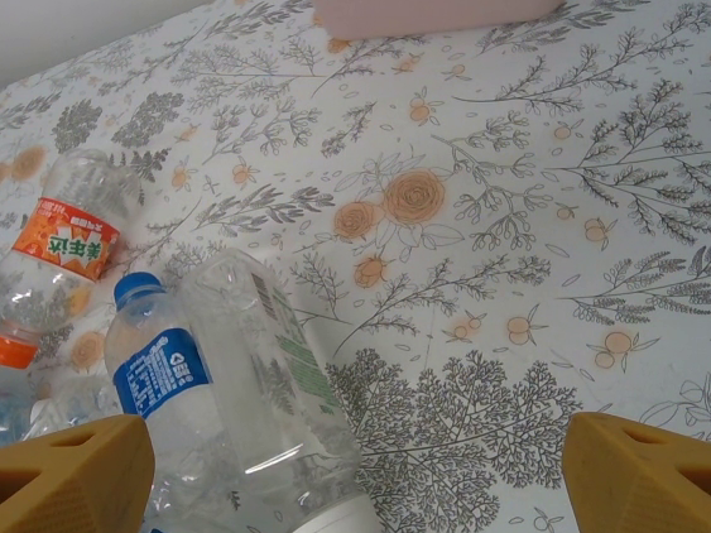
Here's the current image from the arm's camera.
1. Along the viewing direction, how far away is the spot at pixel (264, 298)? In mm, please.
Maybe 266 millimetres.
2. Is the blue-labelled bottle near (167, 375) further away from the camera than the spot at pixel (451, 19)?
No.
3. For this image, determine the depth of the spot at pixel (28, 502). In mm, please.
Depth: 63 millimetres.
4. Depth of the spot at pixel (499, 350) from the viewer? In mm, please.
Depth: 262 millimetres.
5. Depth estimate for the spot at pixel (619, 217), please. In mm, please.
Its depth is about 267 millimetres.
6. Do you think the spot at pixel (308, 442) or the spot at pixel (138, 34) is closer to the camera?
The closer one is the spot at pixel (308, 442).
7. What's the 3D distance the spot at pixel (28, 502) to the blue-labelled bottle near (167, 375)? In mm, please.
Approximately 202 millimetres.
